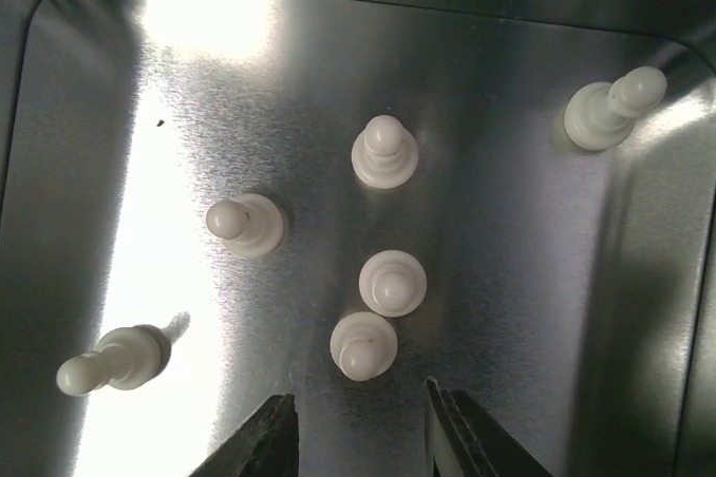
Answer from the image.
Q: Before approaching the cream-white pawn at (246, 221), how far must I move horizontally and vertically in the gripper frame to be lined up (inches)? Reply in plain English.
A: Shift 1.1 inches to the left and 1.5 inches up.
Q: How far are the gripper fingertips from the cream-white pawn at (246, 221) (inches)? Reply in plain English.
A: Looks like 1.9 inches.
